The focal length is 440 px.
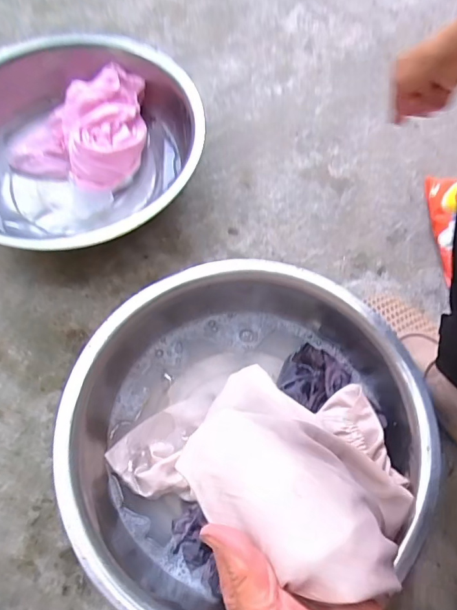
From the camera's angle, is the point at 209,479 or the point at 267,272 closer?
the point at 209,479

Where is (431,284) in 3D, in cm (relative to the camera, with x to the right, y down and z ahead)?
(29.9, -3.0, 65.1)

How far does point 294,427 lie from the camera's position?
0.31 m

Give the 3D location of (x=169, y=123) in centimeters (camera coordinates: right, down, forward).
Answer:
(-9.6, -29.4, 71.6)

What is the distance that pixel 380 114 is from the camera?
30.98 inches

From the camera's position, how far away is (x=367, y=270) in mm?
659

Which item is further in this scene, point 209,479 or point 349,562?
point 209,479

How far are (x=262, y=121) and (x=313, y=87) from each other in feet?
0.47

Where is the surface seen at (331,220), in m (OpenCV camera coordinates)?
(0.162, -0.133, 0.699)

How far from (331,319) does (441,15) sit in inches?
32.50

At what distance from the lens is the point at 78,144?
2.072 feet

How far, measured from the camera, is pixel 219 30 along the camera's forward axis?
87.0 cm

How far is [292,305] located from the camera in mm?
564

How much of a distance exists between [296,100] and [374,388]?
1.840 ft

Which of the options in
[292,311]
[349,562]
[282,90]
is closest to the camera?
[349,562]

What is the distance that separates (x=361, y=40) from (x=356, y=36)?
0.02 metres

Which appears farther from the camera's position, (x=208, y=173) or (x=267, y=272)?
(x=208, y=173)

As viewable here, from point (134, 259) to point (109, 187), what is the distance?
0.12 metres

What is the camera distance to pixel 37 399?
0.56 m

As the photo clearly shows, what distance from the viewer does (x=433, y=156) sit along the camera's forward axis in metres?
0.78

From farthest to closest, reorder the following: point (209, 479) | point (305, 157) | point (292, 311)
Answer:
point (305, 157)
point (292, 311)
point (209, 479)

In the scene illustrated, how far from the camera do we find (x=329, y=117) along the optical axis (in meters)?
0.79

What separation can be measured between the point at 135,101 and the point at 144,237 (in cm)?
22.8
